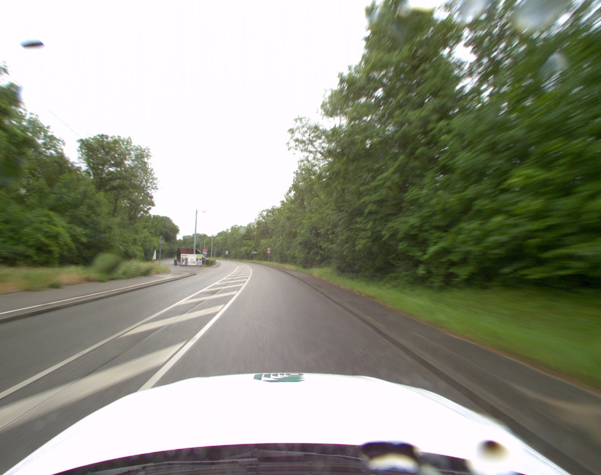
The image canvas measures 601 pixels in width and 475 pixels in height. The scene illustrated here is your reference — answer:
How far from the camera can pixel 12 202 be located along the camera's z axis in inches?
671

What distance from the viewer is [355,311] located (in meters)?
8.12

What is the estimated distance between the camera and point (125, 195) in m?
39.6

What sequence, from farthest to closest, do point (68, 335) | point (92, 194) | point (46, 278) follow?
1. point (92, 194)
2. point (46, 278)
3. point (68, 335)

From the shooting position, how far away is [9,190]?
17.1m

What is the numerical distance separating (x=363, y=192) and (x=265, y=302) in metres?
10.1

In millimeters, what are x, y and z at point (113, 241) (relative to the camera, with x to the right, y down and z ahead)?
(-15273, 342, 23661)

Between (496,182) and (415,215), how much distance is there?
292cm

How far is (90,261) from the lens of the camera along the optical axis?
2241 cm

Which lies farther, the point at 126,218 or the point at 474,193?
the point at 126,218

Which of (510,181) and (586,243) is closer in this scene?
(586,243)

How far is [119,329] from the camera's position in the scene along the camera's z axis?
628 cm

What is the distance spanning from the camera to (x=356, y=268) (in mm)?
20962

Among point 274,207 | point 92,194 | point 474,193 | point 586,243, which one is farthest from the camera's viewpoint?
point 274,207

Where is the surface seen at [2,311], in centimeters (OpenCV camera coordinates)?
(-809, 198, 750)

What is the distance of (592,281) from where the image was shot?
769cm

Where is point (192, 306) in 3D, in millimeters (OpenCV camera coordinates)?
(-3564, 2226, 9607)

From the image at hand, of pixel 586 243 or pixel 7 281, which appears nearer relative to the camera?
pixel 586 243

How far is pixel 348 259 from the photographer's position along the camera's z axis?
19781 mm

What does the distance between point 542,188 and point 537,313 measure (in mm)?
3198

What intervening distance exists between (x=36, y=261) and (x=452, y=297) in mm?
21361

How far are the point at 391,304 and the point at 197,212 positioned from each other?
45934 millimetres

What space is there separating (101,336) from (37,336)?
1.37 meters
